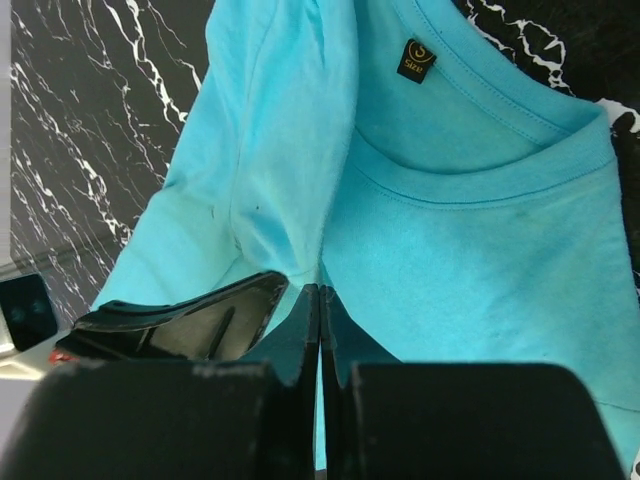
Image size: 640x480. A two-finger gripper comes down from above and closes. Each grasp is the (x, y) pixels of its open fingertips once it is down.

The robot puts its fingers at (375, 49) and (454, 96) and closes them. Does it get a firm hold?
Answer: Yes

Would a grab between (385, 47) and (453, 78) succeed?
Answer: Yes

